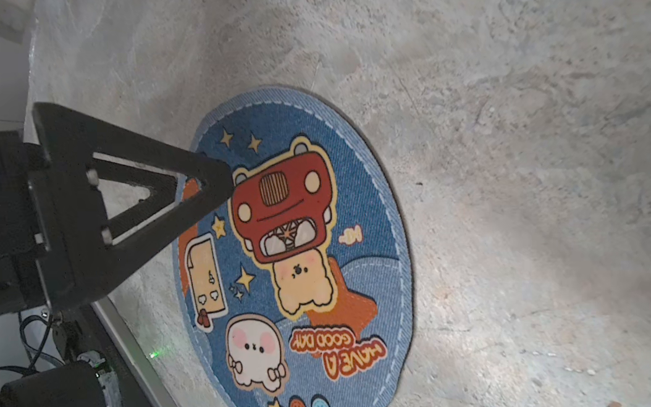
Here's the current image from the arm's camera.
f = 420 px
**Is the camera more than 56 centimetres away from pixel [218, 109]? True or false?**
False.

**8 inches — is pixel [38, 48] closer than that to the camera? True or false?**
False.

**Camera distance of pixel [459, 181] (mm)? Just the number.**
164

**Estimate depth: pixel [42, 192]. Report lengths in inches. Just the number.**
7.0

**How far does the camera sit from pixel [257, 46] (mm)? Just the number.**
238

